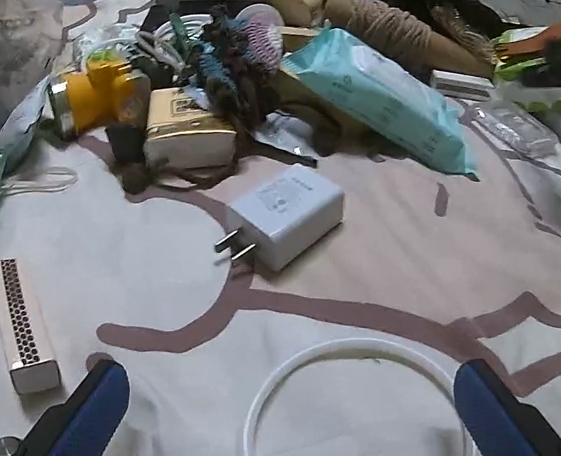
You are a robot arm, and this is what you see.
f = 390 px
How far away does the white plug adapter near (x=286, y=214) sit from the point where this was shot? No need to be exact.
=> Approximately 17 cm
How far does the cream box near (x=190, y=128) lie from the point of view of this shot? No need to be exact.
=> Approximately 21 cm
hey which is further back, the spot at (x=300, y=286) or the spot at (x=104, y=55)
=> The spot at (x=104, y=55)
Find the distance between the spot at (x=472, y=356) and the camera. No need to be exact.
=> Approximately 14 cm
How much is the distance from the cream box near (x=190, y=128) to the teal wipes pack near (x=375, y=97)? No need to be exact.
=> Approximately 11 cm
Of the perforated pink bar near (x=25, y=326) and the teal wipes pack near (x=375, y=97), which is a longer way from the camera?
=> The teal wipes pack
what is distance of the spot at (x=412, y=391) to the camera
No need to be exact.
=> Approximately 13 cm
